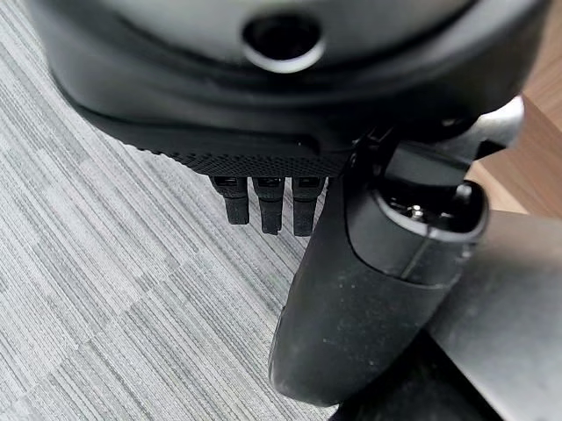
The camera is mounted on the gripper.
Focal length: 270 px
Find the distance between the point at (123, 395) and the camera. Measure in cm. Approximately 54.4 cm.
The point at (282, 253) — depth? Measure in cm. The depth is 61.8 cm.
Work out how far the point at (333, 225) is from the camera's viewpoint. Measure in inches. It's about 2.7 in away.
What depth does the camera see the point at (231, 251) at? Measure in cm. Roughly 61.2 cm.
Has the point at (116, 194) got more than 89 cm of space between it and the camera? No.
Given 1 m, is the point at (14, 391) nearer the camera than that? Yes.
